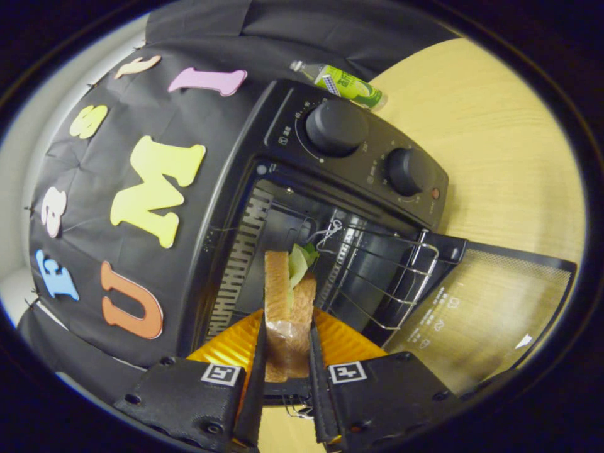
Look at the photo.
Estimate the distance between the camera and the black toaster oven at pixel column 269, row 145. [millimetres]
94

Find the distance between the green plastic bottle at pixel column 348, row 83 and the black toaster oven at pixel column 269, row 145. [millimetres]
304

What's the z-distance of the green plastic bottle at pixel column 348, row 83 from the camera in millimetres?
256

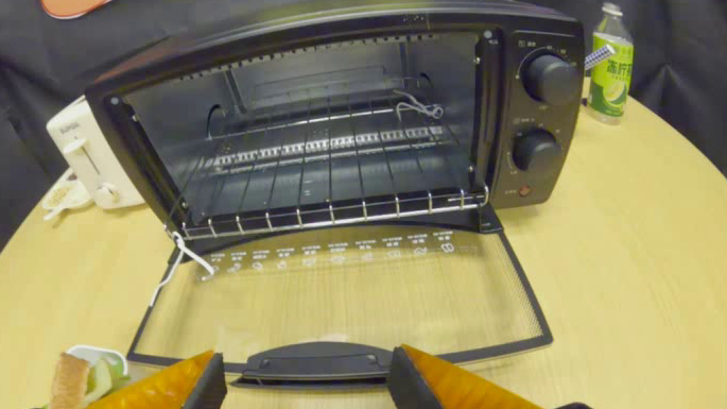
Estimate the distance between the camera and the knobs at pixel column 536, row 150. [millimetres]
212

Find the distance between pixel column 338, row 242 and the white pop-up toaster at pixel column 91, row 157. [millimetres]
279

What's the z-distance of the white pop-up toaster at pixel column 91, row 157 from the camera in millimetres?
273

